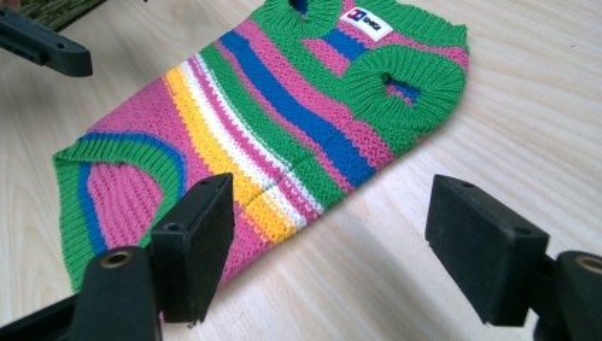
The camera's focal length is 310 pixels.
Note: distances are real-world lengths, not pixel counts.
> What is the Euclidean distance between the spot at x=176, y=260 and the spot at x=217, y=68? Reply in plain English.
180 millimetres or so.
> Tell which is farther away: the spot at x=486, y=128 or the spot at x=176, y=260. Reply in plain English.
The spot at x=486, y=128 is the farther one.
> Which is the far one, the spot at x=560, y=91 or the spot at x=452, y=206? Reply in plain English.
That would be the spot at x=560, y=91.
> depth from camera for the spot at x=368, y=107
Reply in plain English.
About 169 millimetres from the camera.
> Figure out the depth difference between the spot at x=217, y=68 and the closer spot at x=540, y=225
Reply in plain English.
84 millimetres, approximately.
